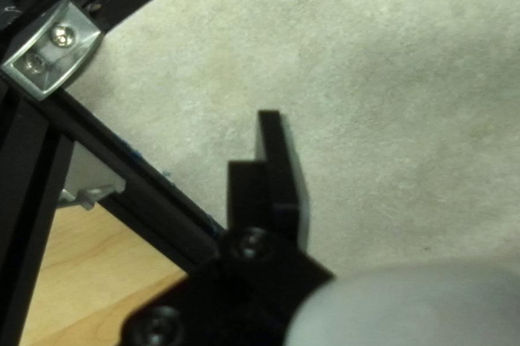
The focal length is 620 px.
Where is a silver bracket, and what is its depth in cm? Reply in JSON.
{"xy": [52, 48], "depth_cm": 22.6}
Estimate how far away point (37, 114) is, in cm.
22.4
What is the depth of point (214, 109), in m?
0.254
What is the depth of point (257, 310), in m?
0.099
